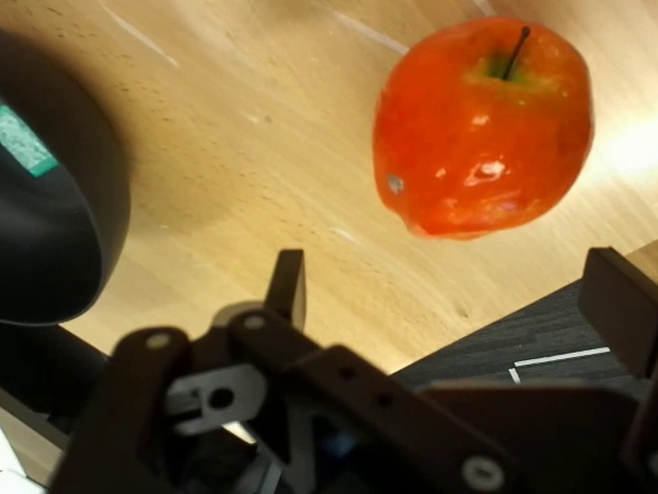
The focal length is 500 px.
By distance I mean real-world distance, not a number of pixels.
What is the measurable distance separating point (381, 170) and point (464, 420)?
122mm

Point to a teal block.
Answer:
[20, 140]

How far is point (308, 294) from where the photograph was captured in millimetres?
323

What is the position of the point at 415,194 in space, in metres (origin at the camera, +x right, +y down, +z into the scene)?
(0.031, -0.019, 0.178)

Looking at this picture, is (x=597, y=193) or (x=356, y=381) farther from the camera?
(x=597, y=193)

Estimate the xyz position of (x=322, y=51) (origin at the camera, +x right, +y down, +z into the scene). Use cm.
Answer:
(-0.3, -8.7, 22.5)

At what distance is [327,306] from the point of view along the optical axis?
0.325m

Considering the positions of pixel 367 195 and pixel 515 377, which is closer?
pixel 367 195

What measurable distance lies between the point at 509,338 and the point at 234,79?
1493 millimetres

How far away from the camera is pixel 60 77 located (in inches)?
9.45

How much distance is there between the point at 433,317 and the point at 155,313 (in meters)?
0.203

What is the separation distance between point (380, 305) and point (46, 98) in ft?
0.666

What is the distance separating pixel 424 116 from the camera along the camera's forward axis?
16.3 cm

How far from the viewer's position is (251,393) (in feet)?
0.383

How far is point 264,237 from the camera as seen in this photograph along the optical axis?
0.303 m

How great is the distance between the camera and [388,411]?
0.258 ft

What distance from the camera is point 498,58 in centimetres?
16.0

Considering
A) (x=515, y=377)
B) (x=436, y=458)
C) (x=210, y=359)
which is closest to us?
(x=436, y=458)
